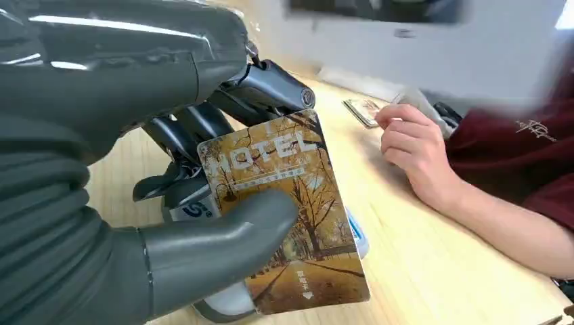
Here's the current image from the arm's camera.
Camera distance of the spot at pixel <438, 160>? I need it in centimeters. The depth is 31.3 cm.
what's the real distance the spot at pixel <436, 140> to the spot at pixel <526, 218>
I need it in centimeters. 11.9 cm or so.
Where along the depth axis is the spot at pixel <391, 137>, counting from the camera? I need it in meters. Depth: 0.332 m.
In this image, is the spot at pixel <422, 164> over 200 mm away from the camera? yes
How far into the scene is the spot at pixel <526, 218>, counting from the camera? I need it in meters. Estimated at 0.295 m.
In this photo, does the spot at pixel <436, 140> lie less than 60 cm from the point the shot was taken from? yes
